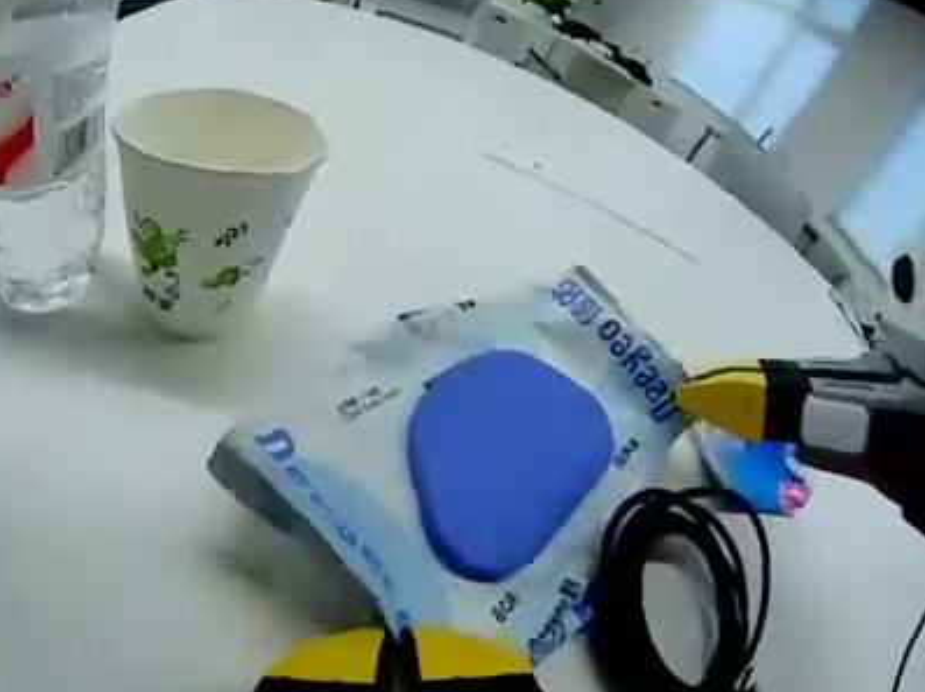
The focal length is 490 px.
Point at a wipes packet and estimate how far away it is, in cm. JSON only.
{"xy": [315, 462], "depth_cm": 13.6}
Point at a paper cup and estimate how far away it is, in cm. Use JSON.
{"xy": [194, 257], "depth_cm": 14.3}
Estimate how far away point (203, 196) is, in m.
0.124
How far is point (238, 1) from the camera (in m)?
0.552
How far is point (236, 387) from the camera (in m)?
0.175
